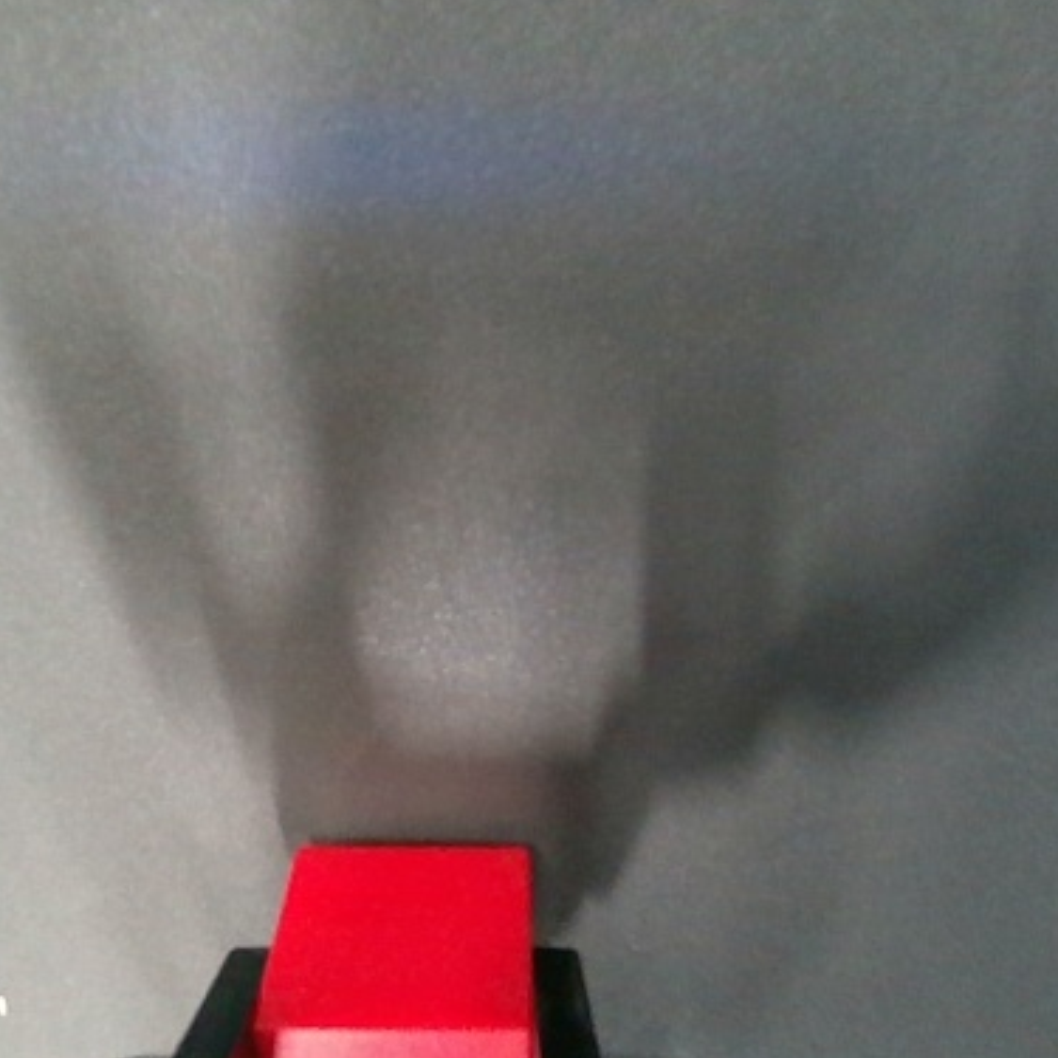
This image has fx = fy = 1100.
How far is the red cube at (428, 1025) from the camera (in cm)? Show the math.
Actual span ≈ 3.3 cm
Endpoints: (255, 1025), (534, 1025)
Span in pixels = 534 − 255 = 279 px
Distance = focal length × actual span / span in pixels = 1100 × 3.3 / 279 = 13.0 cm
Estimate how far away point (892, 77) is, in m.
0.105
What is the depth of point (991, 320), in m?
0.116
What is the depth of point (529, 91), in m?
0.107
